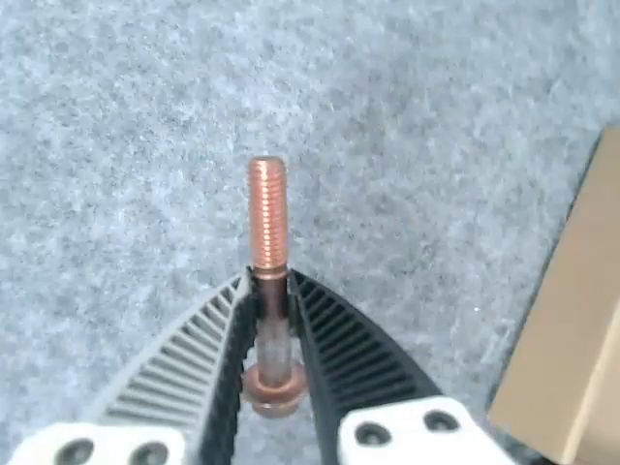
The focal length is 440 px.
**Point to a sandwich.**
I don't see the sandwich anywhere in the frame.

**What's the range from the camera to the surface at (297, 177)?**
180 millimetres

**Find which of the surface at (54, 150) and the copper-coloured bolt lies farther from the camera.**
the surface at (54, 150)

